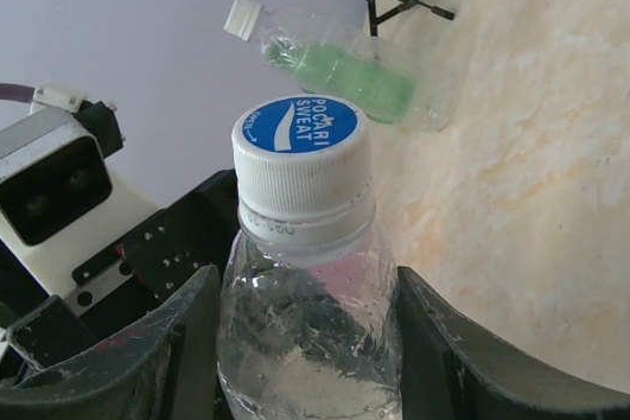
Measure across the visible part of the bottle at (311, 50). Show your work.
Real size ≈ 20.8 cm
Edge pixels: (229, 15), (450, 109)
Apparent size = √((450 - 229)² + (109 - 15)²) = 240 px
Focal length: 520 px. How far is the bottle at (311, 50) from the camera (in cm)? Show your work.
Depth = focal length × real size / apparent size = 520 × 20.8 / 240 = 45.1 cm
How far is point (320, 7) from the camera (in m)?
0.87
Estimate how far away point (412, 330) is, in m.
0.11
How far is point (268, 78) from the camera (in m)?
0.84
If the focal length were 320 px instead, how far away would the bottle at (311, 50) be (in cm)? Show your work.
Depth = focal length × real size / apparent size = 320 × 20.8 / 240 = 27.7 cm
